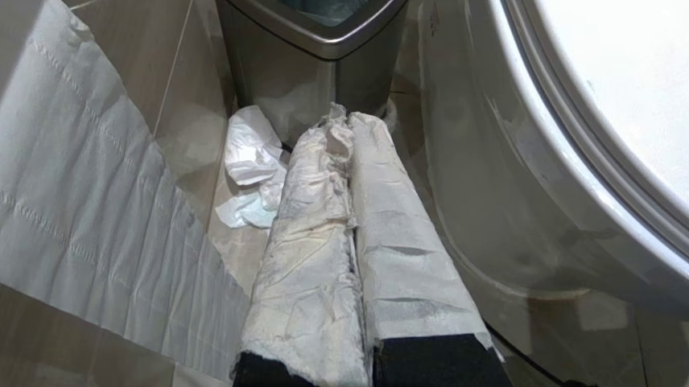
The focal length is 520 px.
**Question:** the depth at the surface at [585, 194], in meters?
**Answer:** 0.373 m

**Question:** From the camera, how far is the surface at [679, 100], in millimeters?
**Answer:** 362 mm

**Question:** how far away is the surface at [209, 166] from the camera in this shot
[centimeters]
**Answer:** 73.5 cm

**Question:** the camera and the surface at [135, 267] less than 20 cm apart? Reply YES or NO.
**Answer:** NO

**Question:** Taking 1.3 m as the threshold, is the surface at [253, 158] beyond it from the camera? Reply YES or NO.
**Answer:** NO

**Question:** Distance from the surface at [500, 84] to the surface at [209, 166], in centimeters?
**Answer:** 44.5 cm

